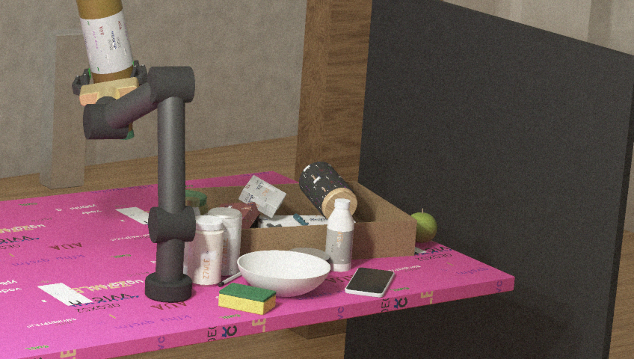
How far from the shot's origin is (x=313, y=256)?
3.748m

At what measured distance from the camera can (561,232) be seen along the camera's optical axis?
4.147 m

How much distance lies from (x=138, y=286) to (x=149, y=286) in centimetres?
8.3

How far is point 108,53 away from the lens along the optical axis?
3.901m

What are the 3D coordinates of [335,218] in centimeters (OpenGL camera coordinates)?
(3.6, -7.5, -381.5)

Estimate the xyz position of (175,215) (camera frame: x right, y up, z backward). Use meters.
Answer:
(-0.256, -0.066, -3.556)

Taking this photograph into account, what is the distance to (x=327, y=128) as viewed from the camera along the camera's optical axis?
5455mm

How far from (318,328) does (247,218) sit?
171.5 centimetres

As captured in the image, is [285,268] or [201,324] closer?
[201,324]

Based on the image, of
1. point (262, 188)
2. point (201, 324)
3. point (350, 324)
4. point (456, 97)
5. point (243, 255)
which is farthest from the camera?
point (350, 324)

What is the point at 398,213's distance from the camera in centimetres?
401.7

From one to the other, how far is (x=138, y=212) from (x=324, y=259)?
1.711 ft

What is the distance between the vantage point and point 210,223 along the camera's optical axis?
3654 mm

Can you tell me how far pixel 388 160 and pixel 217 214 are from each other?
96.1cm

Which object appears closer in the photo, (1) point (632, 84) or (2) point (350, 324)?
(1) point (632, 84)

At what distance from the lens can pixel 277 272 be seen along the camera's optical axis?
375.1 centimetres

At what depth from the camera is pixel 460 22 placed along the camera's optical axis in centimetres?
435.0

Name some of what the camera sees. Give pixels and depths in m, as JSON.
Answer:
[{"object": "bottle", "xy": [106, 41], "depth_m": 3.891}]
